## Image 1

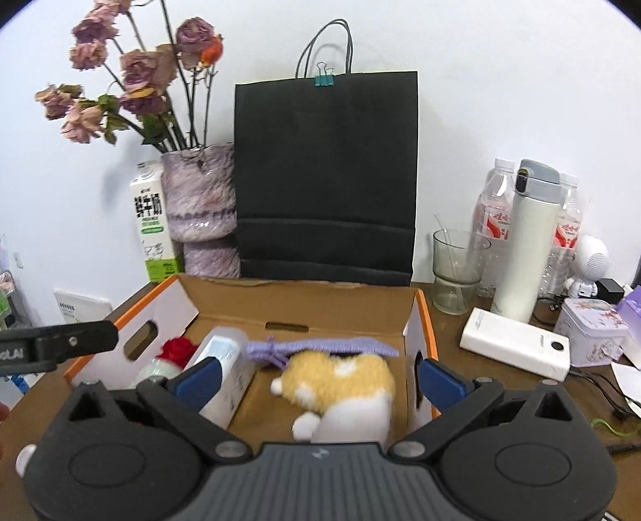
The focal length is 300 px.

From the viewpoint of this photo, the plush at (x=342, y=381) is 0.231 meters away.
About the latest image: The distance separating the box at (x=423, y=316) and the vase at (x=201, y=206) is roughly 0.343 meters.
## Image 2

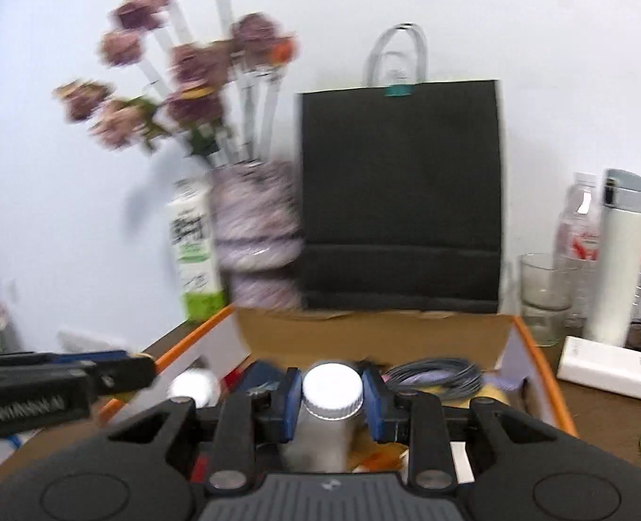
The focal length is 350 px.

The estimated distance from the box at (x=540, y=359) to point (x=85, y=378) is 0.297 meters.
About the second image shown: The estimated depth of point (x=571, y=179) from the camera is 0.410 meters.
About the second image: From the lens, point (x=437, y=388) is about 0.236 meters away.
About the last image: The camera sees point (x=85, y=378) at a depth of 0.099 meters.
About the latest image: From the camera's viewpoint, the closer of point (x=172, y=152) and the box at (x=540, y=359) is the box at (x=540, y=359).
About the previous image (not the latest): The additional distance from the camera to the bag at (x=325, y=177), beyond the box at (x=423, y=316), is 0.100 meters.
